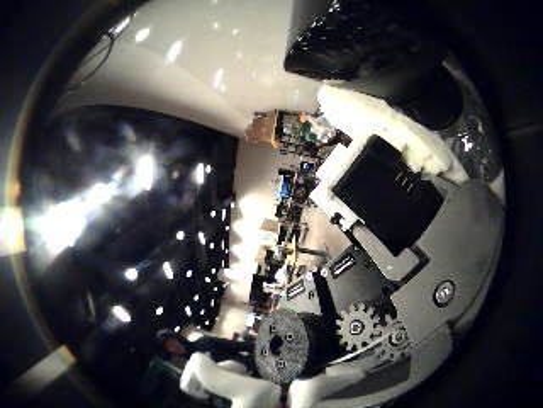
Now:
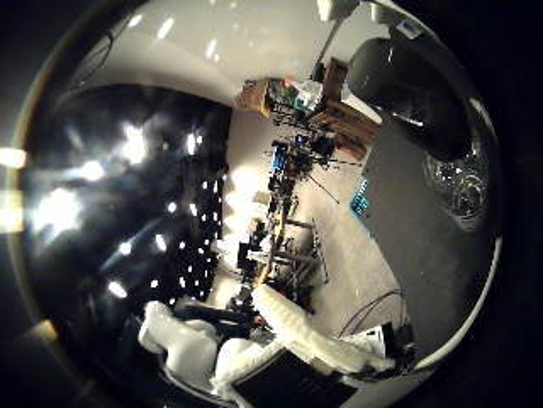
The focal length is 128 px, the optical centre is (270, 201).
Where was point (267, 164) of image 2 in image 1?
[275, 192]
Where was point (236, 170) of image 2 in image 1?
[244, 199]
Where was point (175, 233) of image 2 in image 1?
[182, 260]
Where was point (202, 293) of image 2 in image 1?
[208, 322]
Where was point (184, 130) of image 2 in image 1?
[192, 156]
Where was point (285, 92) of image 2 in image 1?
[300, 127]
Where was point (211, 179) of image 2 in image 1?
[219, 207]
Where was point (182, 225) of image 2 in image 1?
[190, 252]
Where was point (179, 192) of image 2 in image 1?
[187, 219]
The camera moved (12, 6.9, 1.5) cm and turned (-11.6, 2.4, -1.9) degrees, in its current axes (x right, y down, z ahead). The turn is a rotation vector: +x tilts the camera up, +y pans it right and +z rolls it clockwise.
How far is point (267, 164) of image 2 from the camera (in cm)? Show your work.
Match in image 1: (275, 192)
Lens distortion: small
Corrected for the turn = (275, 192) rotated by (11.6, -2.4, 1.9) degrees = (270, 165)
Disparity in x = 270 - 267 = 3 px, too small to triangulate
Depth ~ 539.9 cm
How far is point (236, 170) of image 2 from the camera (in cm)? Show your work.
Match in image 1: (244, 199)
Lens distortion: small
Corrected for the turn = (244, 199) rotated by (11.6, -2.4, 1.9) degrees = (238, 171)
Disparity in x = 238 - 236 = 2 px, too small to triangulate
Depth ~ 577.7 cm
